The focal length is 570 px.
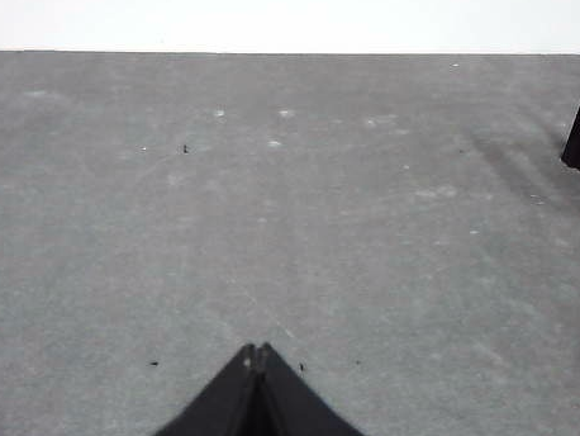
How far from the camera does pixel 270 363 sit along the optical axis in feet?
0.386

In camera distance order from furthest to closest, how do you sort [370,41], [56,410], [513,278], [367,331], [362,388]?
[370,41] → [513,278] → [367,331] → [362,388] → [56,410]

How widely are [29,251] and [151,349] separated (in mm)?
119

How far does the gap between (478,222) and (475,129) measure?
0.551ft

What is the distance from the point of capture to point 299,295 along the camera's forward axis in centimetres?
32.6

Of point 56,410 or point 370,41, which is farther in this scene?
point 370,41

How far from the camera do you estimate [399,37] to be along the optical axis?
0.737 meters

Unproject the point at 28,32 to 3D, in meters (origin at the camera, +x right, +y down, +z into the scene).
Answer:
(-0.308, -0.219, 0.677)

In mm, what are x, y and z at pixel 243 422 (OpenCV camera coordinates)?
(-8, 37, 101)

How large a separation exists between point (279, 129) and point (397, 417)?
320 mm

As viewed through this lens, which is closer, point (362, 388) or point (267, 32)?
point (362, 388)

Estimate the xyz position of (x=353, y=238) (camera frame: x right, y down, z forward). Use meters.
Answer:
(0.042, 0.014, 0.379)

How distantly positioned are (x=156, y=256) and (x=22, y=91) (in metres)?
0.326

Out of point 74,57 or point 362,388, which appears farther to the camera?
point 74,57

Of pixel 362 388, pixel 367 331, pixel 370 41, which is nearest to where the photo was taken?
pixel 362 388

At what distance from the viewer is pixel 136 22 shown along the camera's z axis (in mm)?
686

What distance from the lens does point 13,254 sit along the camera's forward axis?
1.127 feet

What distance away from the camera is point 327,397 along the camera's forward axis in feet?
0.872

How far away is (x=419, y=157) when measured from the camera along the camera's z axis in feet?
1.604

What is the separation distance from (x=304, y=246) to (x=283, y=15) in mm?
425

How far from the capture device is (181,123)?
52.5cm

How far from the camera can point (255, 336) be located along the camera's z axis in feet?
0.972

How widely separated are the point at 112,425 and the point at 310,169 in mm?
269
